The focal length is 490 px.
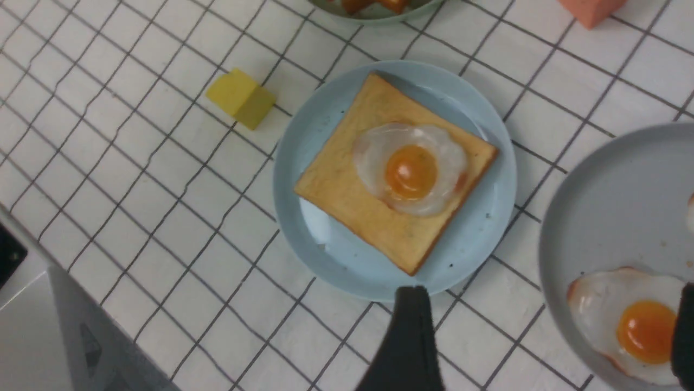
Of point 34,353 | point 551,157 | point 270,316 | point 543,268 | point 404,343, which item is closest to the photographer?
point 404,343

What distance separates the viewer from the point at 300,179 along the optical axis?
388mm

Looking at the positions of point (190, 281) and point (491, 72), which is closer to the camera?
point (491, 72)

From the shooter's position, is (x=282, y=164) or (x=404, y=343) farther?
(x=282, y=164)

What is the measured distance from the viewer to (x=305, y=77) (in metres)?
0.425

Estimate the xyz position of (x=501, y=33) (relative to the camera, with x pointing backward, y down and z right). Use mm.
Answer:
(-386, -134, 112)

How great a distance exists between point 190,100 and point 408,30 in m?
0.207

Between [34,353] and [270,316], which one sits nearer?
[270,316]

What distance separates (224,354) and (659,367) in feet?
1.005

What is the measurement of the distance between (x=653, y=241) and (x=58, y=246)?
1.607ft

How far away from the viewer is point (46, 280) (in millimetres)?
451

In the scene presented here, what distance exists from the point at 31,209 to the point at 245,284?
0.242 metres

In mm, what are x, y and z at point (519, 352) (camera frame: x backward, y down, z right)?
(-337, 101, 110)

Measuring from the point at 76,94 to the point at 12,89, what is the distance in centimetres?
8.7

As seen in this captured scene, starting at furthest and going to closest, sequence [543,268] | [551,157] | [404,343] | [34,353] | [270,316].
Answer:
[34,353] > [270,316] > [551,157] > [543,268] > [404,343]

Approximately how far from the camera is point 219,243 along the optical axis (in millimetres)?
415

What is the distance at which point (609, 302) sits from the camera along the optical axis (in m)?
0.320

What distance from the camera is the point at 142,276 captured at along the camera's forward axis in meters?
0.428

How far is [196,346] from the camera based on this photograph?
15.77 inches

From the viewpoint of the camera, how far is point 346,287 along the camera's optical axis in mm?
362

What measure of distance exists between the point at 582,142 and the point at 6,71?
0.571 meters

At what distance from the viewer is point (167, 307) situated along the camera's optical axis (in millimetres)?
415

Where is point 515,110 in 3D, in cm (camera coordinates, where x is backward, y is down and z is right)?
(-37.1, -7.1, 11.9)
